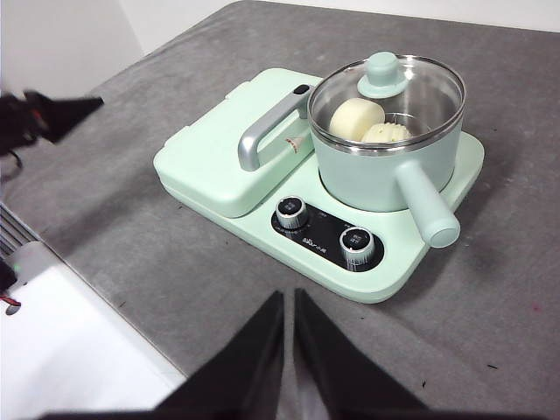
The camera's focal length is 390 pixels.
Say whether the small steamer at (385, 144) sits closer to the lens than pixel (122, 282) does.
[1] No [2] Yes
[2] Yes
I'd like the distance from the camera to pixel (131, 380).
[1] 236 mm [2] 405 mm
[2] 405 mm
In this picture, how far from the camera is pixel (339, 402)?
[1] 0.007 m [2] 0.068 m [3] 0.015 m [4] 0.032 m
[2] 0.068 m
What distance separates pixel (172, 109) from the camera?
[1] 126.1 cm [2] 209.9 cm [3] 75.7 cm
[3] 75.7 cm
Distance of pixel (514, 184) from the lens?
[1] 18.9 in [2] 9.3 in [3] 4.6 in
[1] 18.9 in
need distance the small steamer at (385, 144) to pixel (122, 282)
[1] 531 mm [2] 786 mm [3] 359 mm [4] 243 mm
[3] 359 mm
